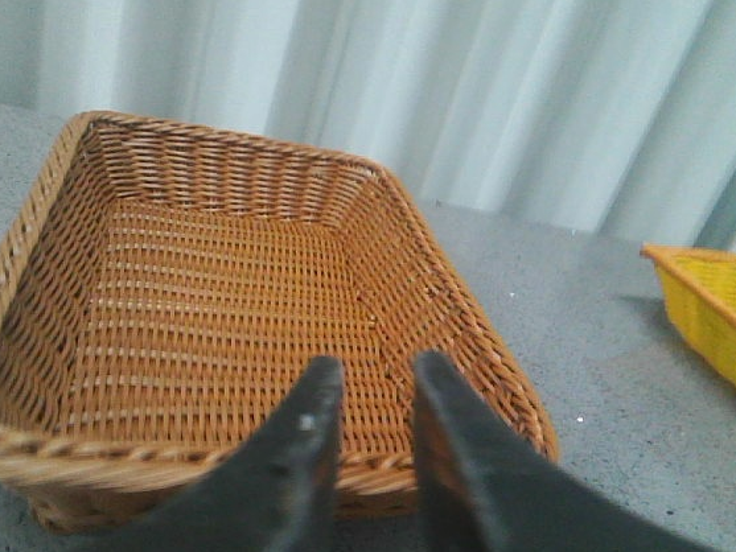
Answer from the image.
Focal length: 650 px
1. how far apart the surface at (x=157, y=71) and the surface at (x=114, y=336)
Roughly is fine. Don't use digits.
thirty-eight centimetres
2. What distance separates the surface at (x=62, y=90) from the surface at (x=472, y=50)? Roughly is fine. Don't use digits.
forty centimetres
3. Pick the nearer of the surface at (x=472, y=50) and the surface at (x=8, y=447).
the surface at (x=8, y=447)
